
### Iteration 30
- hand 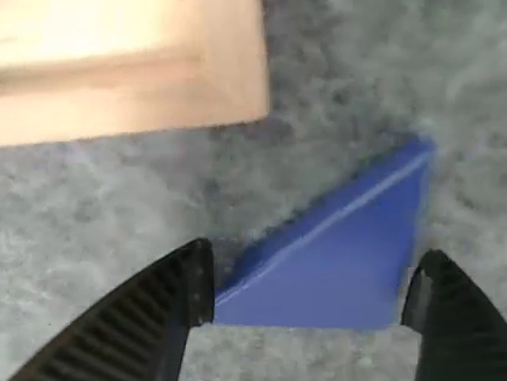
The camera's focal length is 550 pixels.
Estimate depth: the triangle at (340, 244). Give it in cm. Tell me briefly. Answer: I'd estimate 12.1 cm.
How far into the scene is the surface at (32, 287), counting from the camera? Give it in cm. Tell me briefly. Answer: 13.6 cm from the camera.
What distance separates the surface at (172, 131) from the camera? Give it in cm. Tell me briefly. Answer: It's 11.2 cm away.
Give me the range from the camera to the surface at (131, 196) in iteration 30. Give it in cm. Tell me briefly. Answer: 12.1 cm from the camera.

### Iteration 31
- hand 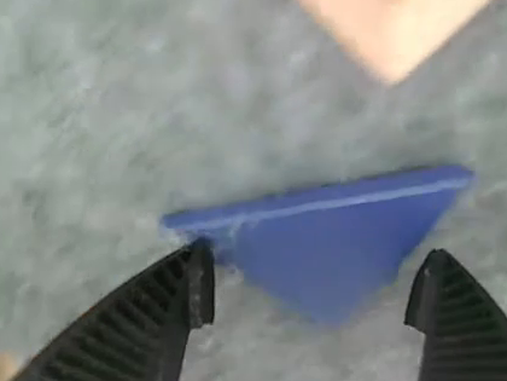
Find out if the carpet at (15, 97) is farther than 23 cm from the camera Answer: no
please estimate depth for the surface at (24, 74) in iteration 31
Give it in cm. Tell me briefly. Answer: 10.9 cm.
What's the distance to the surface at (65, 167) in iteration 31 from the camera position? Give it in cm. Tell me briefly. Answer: 11.9 cm from the camera.

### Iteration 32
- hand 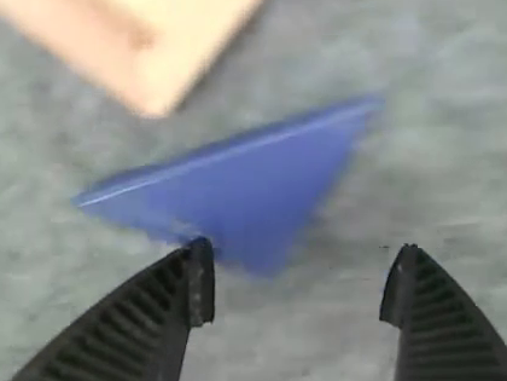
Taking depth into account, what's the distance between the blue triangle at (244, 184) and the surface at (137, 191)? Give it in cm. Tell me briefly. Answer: Just about 2.5 cm.
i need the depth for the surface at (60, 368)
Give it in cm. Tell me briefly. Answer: 8.8 cm or so.
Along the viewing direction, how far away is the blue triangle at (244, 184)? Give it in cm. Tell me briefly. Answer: The camera is 12.9 cm from the blue triangle at (244, 184).
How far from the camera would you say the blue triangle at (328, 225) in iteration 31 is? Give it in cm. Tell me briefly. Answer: It's 12.4 cm away.

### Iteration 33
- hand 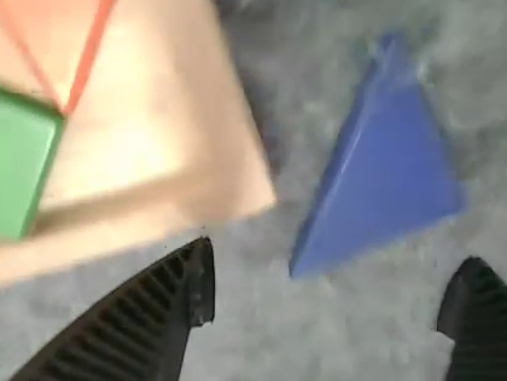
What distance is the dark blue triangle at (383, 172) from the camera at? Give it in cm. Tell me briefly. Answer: I'd estimate 13.6 cm.
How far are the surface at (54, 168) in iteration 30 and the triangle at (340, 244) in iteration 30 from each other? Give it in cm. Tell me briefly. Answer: I'd say 6.4 cm.

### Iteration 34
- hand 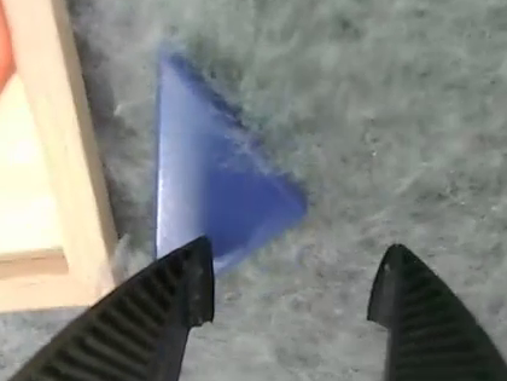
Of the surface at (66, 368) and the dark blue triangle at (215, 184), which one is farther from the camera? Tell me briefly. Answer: The dark blue triangle at (215, 184) sits farther back.
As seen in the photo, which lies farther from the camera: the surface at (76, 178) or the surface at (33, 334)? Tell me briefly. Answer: I'd go with the surface at (33, 334).
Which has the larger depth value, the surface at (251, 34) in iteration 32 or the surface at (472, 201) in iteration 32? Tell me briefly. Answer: The surface at (472, 201) in iteration 32 is further away.
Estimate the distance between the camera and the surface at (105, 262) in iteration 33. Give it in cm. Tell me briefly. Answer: It's 15.7 cm away.
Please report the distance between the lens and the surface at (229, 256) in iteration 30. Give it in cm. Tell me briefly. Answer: I'd say 13.1 cm.
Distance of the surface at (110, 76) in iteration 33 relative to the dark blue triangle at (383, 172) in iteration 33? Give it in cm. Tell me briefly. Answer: Roughly 6.9 cm.
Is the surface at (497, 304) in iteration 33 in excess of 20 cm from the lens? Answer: no
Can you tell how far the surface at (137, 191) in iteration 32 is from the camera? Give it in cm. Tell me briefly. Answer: It's 12.6 cm away.
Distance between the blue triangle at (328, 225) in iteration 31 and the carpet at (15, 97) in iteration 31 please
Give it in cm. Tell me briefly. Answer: The distance is about 7.3 cm.
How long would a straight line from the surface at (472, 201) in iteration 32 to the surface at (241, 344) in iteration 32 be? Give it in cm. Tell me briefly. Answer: They're about 7.1 cm apart.
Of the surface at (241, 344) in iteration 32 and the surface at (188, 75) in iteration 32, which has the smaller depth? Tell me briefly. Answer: The surface at (188, 75) in iteration 32 is nearer.
